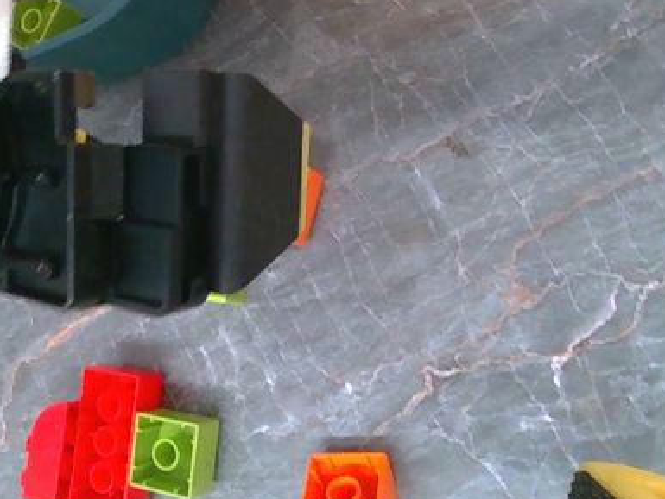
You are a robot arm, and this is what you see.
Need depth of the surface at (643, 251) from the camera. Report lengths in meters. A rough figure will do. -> Approximately 0.26 m
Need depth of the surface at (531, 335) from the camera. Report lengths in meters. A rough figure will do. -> Approximately 0.26 m
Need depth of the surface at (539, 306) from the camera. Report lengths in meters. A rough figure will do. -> Approximately 0.26 m
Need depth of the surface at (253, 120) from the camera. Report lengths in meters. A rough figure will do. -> Approximately 0.18 m
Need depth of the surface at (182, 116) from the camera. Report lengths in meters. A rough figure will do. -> Approximately 0.17 m
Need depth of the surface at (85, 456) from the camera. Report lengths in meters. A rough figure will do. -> Approximately 0.30 m
